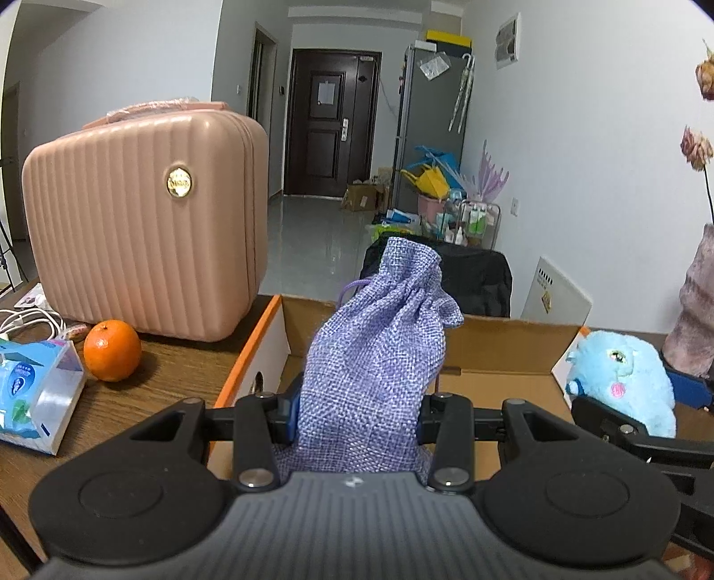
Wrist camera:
Does the orange at (112, 350) fall at a range of less than 520 millimetres from the camera?
yes
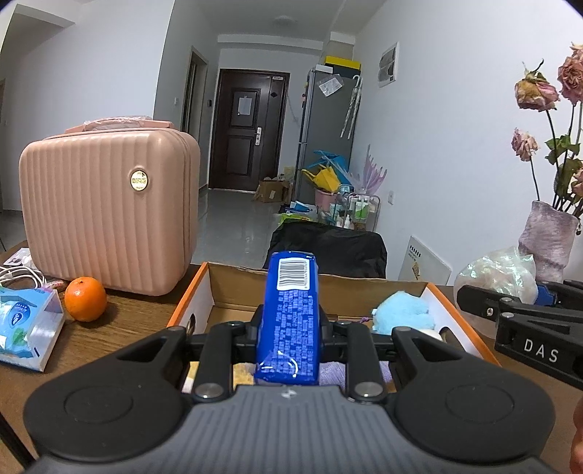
Does the brown table at (109, 328) fall at a range of less than 600 millimetres from the camera?
yes
